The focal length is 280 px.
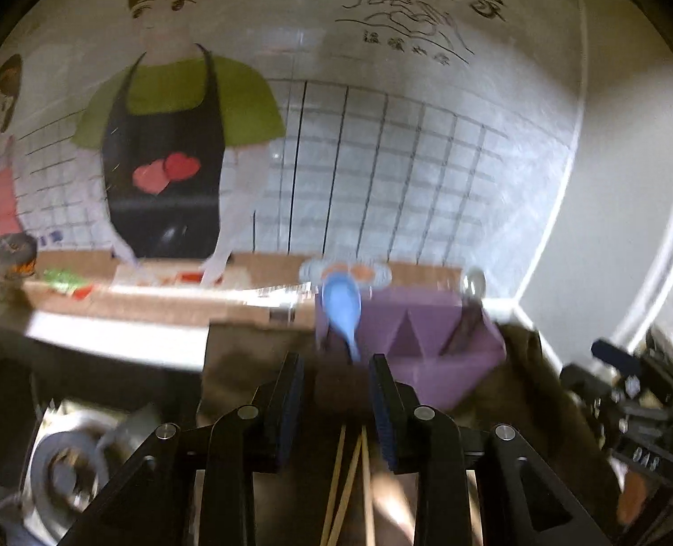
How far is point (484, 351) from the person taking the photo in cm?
25.5

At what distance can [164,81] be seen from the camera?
0.189m

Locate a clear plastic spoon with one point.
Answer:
[471,299]

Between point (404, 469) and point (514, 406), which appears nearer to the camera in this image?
point (404, 469)

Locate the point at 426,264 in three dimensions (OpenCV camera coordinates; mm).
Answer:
(120, -12, 352)

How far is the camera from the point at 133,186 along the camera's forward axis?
9.53 inches

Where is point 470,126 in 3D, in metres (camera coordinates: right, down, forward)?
(0.153, -0.170, 0.256)

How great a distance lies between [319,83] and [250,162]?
107 mm

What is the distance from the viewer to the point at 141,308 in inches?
12.44

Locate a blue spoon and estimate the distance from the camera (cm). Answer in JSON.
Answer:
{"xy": [342, 304], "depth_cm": 25.1}

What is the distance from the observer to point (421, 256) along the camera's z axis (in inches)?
13.56

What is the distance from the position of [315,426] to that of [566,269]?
1.335 feet

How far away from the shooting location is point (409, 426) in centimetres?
7.1

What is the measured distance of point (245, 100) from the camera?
0.221 metres

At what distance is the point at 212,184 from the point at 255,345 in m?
0.192

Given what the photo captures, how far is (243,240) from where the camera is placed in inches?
11.94

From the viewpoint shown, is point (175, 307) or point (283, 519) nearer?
point (283, 519)

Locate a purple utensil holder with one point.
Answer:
(422,343)

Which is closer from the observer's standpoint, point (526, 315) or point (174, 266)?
point (174, 266)

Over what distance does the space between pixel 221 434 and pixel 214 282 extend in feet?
0.955
